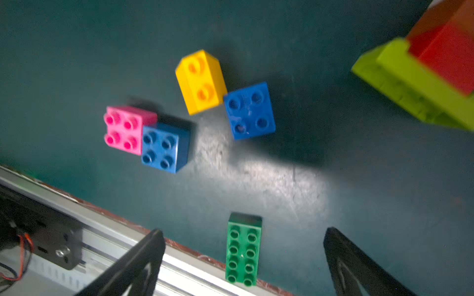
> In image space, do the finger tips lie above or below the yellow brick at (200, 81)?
Below.
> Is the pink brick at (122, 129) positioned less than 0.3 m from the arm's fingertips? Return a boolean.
true
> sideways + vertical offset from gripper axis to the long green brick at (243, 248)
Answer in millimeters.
Right by 3 mm, then down by 65 mm.
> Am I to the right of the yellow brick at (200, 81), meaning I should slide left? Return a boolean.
true
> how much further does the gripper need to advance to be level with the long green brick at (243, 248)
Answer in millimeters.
Approximately 39 mm.
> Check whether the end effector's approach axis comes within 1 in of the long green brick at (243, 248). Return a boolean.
false
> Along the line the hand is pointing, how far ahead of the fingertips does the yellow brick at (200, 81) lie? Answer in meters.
About 0.053 m.
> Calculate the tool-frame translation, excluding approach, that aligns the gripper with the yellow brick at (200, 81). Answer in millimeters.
Left by 27 mm, then up by 74 mm.
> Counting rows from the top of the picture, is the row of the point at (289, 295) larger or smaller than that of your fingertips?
Larger.
